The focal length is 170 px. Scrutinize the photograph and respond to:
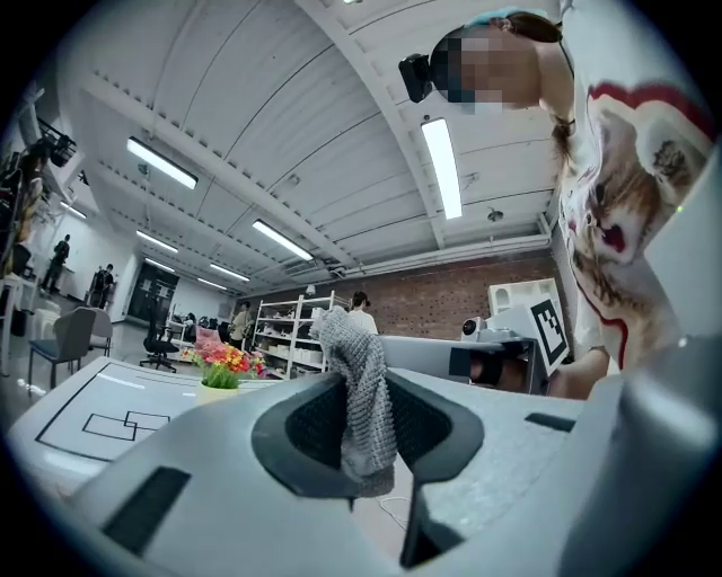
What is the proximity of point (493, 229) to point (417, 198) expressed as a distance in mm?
1564

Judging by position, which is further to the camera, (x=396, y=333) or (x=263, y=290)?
(x=263, y=290)

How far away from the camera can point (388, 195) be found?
7.316 feet

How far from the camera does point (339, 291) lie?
4.295 m

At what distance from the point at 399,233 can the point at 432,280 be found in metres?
1.077

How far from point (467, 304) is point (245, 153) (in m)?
3.994

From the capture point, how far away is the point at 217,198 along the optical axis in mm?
2254

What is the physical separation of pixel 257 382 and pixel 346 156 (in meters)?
2.262

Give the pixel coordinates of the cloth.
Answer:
(361,384)

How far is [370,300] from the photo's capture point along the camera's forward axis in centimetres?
371.3

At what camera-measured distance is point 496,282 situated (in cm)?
249.1

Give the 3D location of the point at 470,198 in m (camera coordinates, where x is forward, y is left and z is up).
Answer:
(2.044, -1.538, 1.251)

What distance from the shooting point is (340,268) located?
12.799 ft

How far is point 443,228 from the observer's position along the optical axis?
8.886ft

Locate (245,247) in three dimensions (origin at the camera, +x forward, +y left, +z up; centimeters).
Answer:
(370.2, 292.2, 97.0)

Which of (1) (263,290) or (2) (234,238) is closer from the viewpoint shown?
(2) (234,238)

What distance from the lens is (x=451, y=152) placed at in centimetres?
121.1

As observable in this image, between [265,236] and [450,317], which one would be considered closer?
[450,317]
